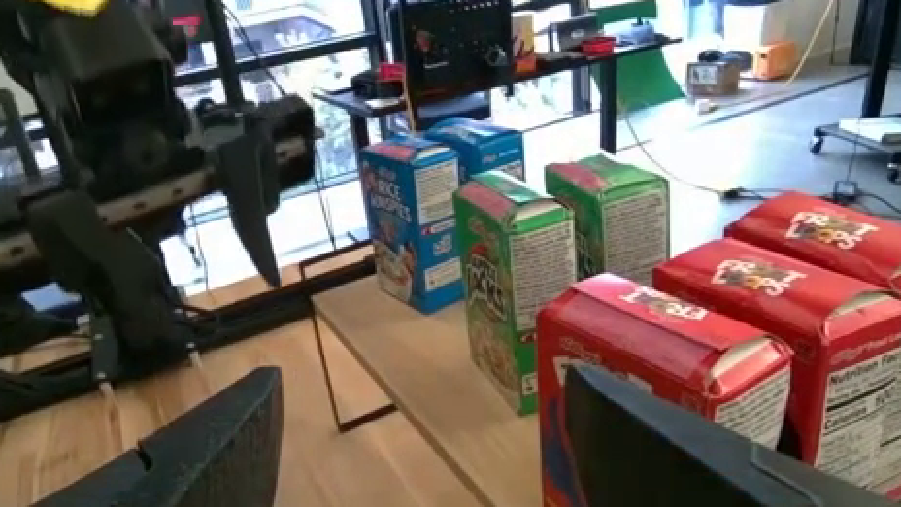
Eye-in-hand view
<question>How far would the fingers have to move in a straight line to touch the red box @ (839, 319), in mm?</question>
<answer>I'd put it at 167mm.</answer>
<question>Relative to the gripper, how far over to the left or right is the green box @ (616, 195), in mm?</question>
<answer>Probably 119mm right.</answer>
<question>remaining fingertip advance to the green box @ (616, 195), in mm?</question>
<answer>About 234mm.</answer>
